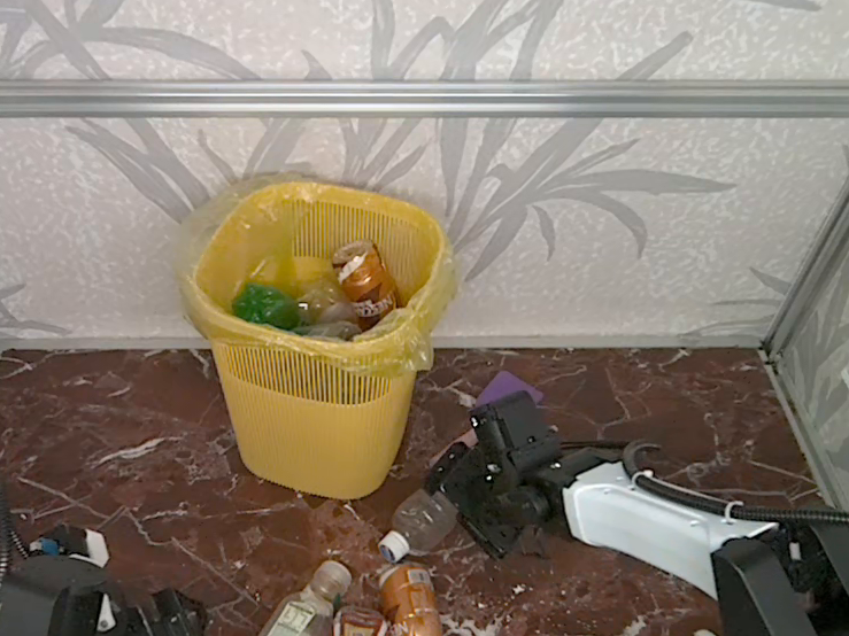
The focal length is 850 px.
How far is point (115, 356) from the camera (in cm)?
123.0
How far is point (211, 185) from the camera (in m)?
1.080
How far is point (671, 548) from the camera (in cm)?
61.5
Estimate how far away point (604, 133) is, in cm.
103.9
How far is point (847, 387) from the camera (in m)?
0.931
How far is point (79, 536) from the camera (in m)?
0.695
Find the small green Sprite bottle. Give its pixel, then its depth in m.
(267, 304), 1.002 m
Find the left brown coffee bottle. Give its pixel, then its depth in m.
(409, 597), 0.918 m
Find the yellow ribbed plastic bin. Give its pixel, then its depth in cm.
(333, 409), 90.4 cm
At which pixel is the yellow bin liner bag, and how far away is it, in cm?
(234, 226), 96.2 cm
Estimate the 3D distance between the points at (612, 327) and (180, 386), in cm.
65.2
